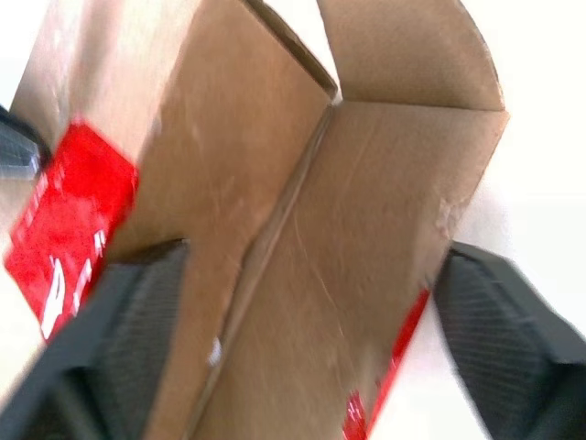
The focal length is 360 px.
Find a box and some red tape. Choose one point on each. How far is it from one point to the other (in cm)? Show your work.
Box: at (318, 208), depth ≈ 12.0 cm
Red tape: at (82, 199), depth ≈ 9.0 cm
Offset across the image ≈ 6.1 cm
Depth offset = 12.0 − 9.0 = 3.0 cm
Total distance = √(offset across the image² + depth offset²) = √(6.1² + 3.0²) = 6.8 cm
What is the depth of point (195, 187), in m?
0.100
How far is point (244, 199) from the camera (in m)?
0.121
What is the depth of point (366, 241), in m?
0.102
